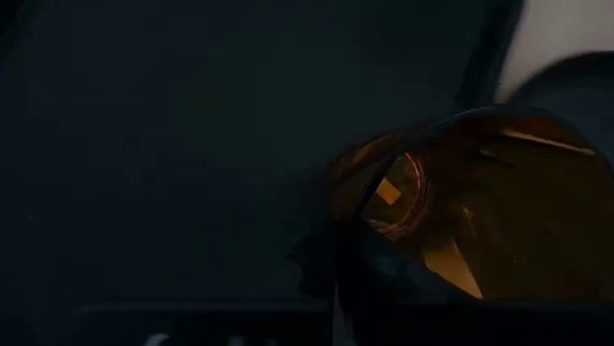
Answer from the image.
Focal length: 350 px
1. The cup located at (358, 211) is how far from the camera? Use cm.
About 10.3 centimeters
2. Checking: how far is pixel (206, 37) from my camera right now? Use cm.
About 24.8 centimeters
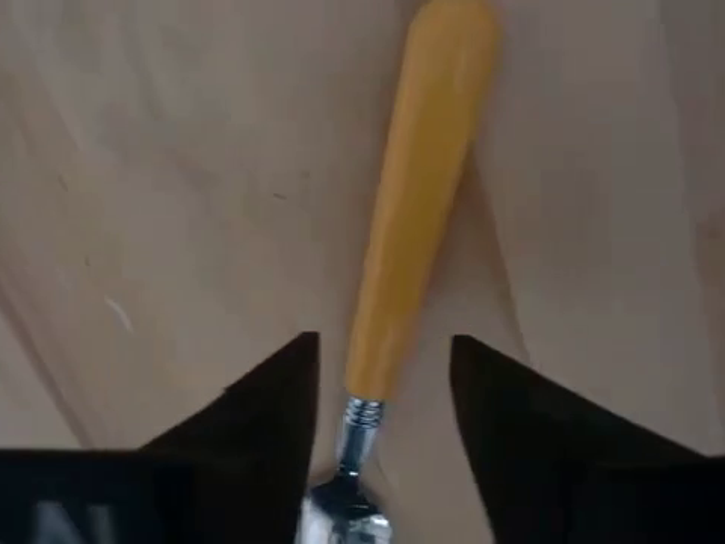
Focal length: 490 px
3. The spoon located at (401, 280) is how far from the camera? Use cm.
About 12.1 centimeters
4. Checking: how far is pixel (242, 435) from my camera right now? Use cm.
About 6.1 centimeters
